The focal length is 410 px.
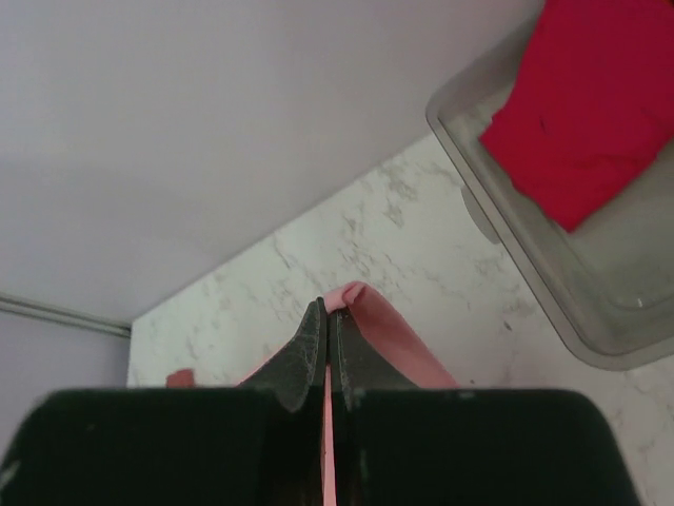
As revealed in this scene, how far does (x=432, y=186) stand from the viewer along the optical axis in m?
0.640

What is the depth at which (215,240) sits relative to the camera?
0.821 m

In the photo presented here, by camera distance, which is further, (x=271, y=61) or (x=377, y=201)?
(x=377, y=201)

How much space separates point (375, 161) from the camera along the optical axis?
713 mm

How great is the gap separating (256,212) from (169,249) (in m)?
0.202

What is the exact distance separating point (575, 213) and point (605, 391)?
0.197 meters

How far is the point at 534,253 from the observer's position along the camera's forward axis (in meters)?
0.512

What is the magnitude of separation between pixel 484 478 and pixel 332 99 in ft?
1.998

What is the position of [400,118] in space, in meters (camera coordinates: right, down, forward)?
(0.103, -0.212, 0.643)

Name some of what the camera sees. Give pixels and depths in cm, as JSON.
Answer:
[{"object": "tray", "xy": [601, 295], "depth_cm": 45.4}]

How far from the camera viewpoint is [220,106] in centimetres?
56.7

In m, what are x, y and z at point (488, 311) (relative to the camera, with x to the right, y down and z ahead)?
(0.195, 0.073, 0.521)

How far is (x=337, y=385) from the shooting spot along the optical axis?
3.07 inches

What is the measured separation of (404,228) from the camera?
642mm

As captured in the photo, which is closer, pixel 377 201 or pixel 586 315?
pixel 586 315

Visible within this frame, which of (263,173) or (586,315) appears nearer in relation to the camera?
(586,315)

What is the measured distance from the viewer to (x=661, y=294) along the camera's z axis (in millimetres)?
423

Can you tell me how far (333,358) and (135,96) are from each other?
55.5 cm
